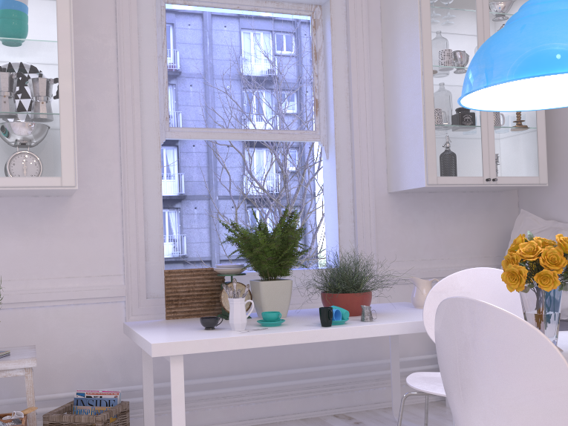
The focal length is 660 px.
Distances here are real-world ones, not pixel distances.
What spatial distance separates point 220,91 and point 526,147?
176 centimetres

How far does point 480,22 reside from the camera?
12.2 ft

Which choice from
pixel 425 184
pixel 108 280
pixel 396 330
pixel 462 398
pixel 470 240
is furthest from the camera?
pixel 470 240

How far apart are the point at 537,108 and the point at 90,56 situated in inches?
84.2

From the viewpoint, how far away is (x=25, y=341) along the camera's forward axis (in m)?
3.13

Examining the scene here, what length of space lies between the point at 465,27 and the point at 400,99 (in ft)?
1.68

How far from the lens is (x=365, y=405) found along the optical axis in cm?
372

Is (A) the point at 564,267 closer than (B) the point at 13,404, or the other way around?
(A) the point at 564,267

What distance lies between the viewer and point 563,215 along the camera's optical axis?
12.8 ft

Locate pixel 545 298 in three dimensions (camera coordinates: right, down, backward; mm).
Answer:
(732, 241, -1875)

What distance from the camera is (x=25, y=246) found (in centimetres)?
315

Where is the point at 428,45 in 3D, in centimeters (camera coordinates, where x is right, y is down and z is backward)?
(78, -90, -360)

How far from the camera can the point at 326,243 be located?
157 inches

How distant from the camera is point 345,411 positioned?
12.0 ft

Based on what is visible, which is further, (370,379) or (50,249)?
(370,379)

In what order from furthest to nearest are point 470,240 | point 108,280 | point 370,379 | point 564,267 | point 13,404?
point 470,240, point 370,379, point 108,280, point 13,404, point 564,267

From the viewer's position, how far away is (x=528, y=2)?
2.11 meters

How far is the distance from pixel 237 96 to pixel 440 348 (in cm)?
249

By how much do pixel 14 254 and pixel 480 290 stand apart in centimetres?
214

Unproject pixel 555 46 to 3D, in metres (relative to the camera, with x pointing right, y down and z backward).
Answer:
(0.76, -0.47, -1.90)

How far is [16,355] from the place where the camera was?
8.79ft

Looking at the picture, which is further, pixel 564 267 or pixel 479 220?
pixel 479 220

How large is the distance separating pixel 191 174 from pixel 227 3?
3.32 metres
